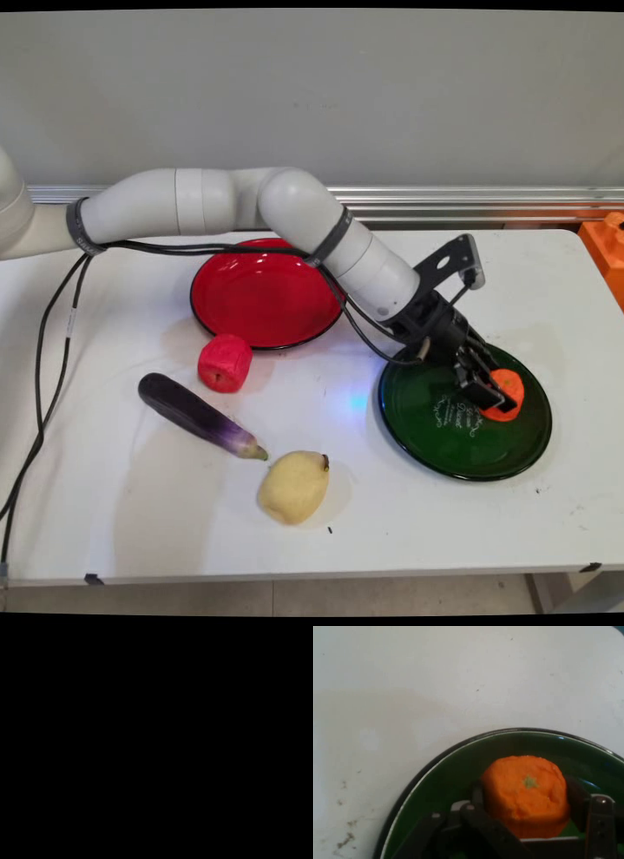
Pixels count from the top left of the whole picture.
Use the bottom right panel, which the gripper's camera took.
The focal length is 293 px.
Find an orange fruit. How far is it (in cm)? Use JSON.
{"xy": [527, 794], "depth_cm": 15.9}
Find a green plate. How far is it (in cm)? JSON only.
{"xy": [444, 785], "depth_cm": 21.0}
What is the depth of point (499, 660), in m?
0.32
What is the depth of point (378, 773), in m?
0.22
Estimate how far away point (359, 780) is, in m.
0.22
